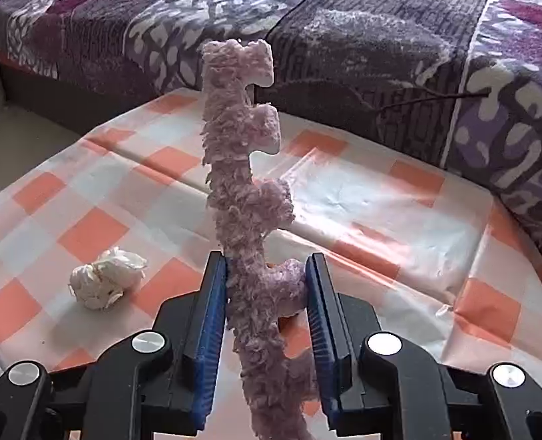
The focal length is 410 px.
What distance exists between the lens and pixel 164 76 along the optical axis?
24.40 inches

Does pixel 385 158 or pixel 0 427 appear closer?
pixel 0 427

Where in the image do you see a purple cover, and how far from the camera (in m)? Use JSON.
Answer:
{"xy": [369, 18], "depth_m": 0.495}

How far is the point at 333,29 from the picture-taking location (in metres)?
0.477

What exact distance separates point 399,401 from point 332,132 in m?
0.424

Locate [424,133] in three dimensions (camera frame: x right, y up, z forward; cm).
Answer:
(17.3, 9.4, 43.2)

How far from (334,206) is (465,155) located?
0.172 m

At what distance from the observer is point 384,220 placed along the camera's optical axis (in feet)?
1.167

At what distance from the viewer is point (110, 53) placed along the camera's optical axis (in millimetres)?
670

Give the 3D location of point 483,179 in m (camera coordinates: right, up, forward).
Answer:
(0.233, 0.039, 0.408)

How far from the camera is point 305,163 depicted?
420mm

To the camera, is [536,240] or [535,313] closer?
[535,313]

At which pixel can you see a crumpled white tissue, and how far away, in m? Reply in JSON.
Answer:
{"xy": [106, 277], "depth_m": 0.295}

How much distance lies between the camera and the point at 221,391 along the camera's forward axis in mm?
261

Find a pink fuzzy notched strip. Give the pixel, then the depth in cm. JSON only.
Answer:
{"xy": [250, 211], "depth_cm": 13.1}

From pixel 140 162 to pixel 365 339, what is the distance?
0.393 meters

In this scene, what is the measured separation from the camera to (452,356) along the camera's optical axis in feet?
0.841

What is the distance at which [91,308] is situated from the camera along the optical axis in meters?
0.301

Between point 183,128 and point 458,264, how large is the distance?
0.343m

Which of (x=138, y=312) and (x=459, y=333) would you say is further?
(x=138, y=312)
